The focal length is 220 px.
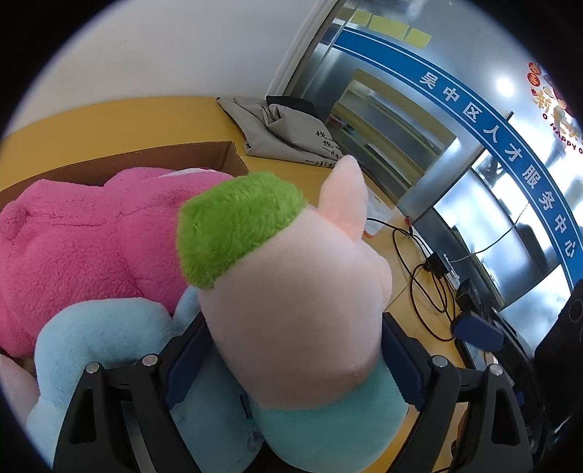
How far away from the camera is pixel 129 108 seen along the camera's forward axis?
0.383 meters

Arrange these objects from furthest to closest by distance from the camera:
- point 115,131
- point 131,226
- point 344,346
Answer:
1. point 115,131
2. point 131,226
3. point 344,346

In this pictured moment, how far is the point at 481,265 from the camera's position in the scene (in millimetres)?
490

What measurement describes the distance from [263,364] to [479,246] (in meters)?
0.691

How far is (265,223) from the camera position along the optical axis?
0.252ft

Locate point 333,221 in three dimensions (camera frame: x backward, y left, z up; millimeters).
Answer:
(-87, -17, 12)

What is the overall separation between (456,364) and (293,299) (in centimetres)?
49.7

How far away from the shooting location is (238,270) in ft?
0.250

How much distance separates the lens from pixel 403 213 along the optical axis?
64.3 centimetres

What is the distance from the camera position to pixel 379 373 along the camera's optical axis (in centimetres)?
8.7

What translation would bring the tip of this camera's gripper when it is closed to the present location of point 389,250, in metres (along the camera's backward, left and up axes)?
(-0.325, -0.210, 0.037)

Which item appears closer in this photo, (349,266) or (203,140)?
(349,266)

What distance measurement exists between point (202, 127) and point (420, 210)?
646 mm

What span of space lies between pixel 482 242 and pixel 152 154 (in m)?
0.765

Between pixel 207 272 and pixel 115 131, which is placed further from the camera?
pixel 115 131

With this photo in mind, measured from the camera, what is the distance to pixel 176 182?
14.9 centimetres

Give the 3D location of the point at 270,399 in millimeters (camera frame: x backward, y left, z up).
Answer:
(-84, 9, -66)

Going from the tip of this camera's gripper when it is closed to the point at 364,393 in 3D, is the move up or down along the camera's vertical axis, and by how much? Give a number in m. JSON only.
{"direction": "down", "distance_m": 0.030}

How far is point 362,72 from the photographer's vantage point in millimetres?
560

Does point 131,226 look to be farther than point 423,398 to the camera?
Yes

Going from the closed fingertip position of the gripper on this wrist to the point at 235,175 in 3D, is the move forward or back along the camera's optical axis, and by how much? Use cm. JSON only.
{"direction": "forward", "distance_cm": 13.5}

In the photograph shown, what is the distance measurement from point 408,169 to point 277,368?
27.20 inches

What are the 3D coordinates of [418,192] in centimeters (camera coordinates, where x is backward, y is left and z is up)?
(-58.9, -38.2, 17.8)

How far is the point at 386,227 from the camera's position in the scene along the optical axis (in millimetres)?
509

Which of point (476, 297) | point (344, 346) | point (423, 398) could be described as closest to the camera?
point (423, 398)

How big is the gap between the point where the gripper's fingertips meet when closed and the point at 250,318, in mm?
58
